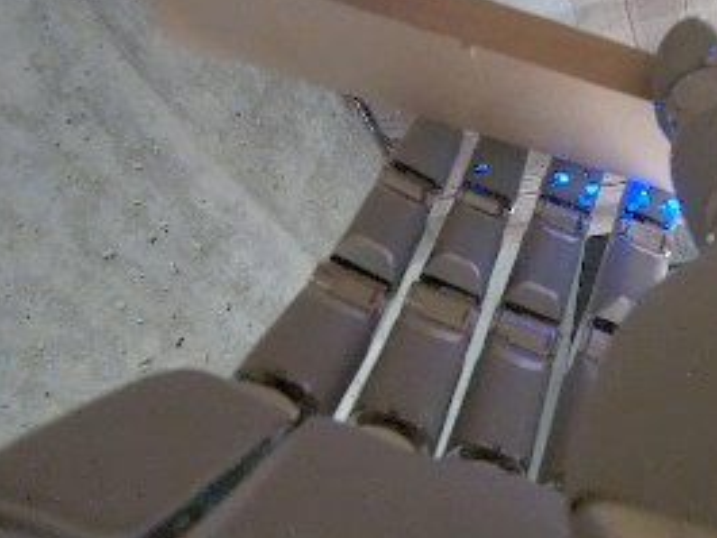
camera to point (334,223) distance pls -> approx. 830 millimeters
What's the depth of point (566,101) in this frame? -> approx. 125 millimeters
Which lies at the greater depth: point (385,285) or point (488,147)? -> point (488,147)
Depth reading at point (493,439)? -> approx. 108 millimeters
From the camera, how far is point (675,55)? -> approx. 108 millimeters
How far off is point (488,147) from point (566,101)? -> approx. 23 millimeters
